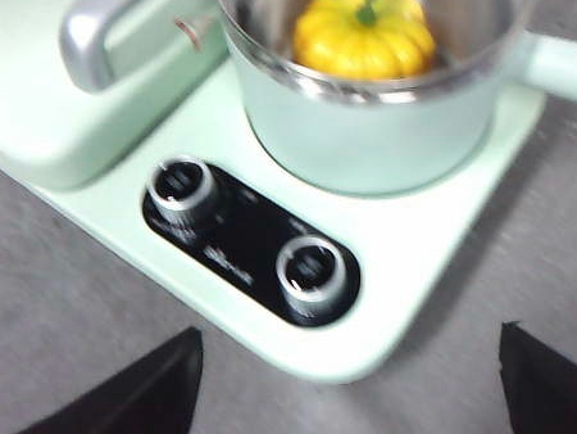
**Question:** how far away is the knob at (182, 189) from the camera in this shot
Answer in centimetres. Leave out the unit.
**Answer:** 30.2

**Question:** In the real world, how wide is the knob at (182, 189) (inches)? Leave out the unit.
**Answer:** 1.3

